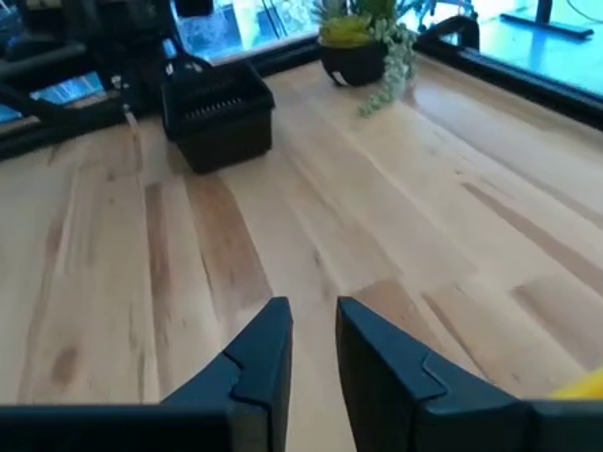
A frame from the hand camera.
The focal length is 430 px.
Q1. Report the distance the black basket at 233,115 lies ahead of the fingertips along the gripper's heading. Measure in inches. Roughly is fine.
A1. Around 14 inches forward.

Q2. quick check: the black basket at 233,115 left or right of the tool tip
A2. Left, I think.

